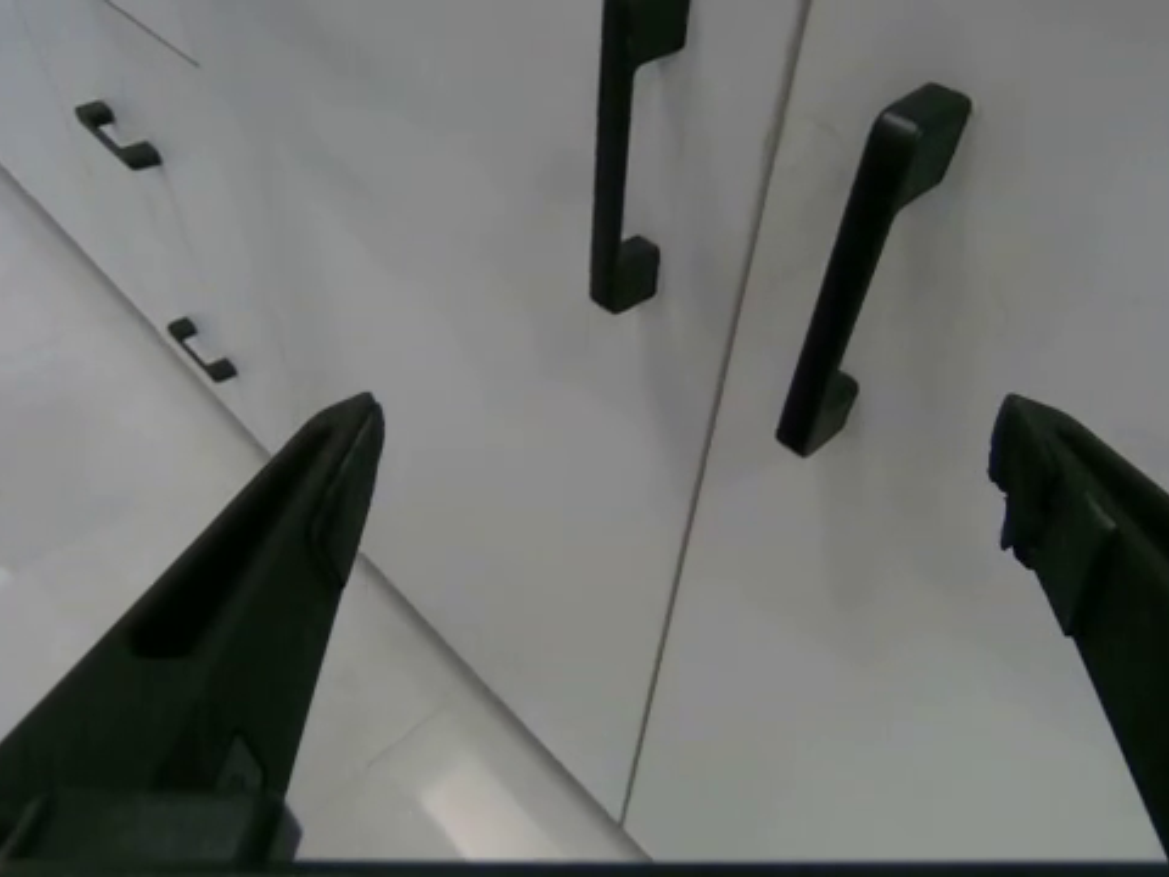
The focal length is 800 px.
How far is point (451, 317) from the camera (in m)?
0.389
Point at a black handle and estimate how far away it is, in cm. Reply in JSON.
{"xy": [914, 135], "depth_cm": 15.1}
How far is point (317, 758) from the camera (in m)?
0.696
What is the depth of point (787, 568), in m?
0.283
